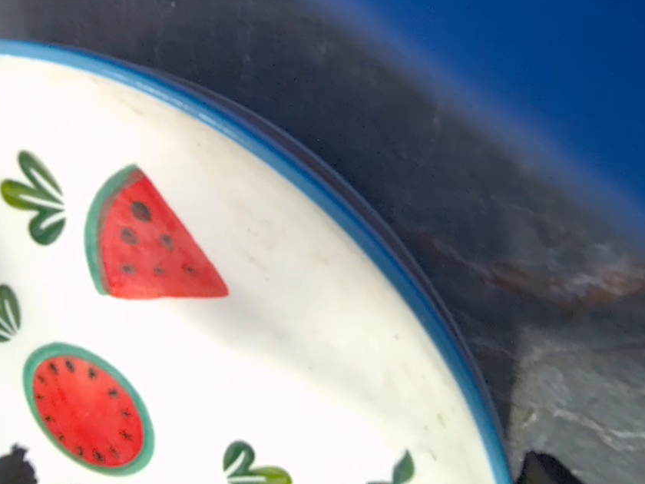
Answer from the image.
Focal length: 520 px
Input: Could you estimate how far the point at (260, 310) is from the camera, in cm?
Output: approx. 10.9 cm
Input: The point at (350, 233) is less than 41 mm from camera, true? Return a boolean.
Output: false
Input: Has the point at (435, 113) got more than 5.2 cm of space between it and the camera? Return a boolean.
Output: true
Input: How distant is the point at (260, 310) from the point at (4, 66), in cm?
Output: approx. 7.0 cm
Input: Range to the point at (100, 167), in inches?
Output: approx. 4.1 in
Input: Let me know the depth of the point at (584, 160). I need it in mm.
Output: approx. 106 mm
